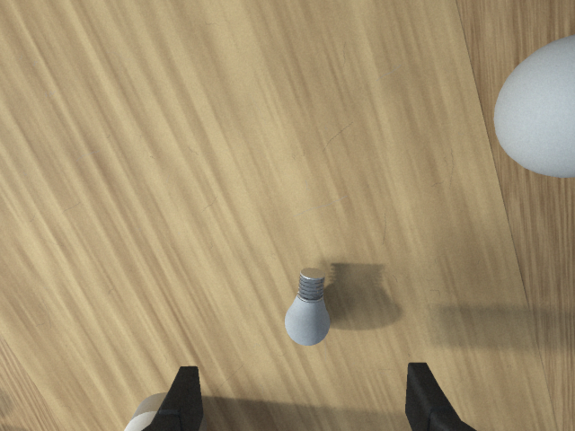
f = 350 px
Operator: In the actual world, the surface at (281, 338) is how far from the ball @ (540, 110)?
A. 0.121 m
B. 0.086 m
C. 0.061 m
D. 0.171 m
Robot: D
Operator: Need depth of the bulb @ (308, 310) from the camera.
A. 0.182 m
B. 0.399 m
C. 0.083 m
Robot: A
Operator: how far is it the surface at (406, 259) to the surface at (165, 253)
A. 0.246 m
B. 0.136 m
Robot: B
Operator: quick check: the surface at (406, 259) or the ball @ (540, 110) closer to cam?
A. the ball @ (540, 110)
B. the surface at (406, 259)
Robot: A
Operator: camera to the surface at (165, 253) longer than camera to the surface at (410, 18)?
A. No
B. Yes
Robot: B
